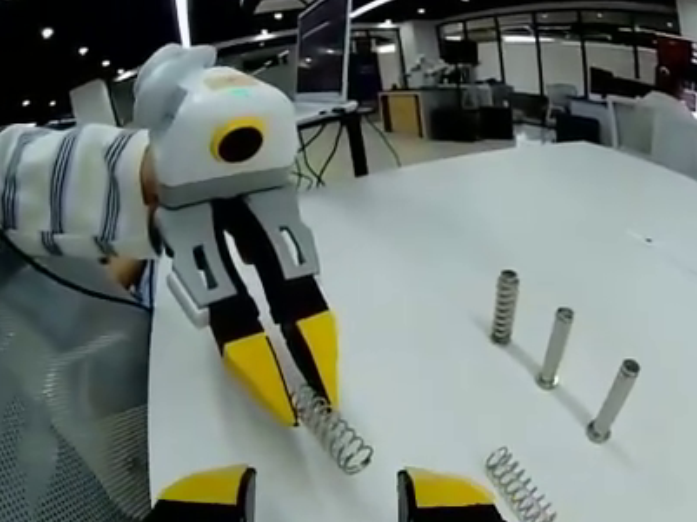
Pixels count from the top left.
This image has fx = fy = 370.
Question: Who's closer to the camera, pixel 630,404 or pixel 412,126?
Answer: Pixel 630,404.

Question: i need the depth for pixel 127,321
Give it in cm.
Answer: 33 cm.

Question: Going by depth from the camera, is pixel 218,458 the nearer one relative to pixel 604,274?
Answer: Yes.

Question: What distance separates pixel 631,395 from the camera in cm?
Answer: 19 cm.

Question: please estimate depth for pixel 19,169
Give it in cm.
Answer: 20 cm.

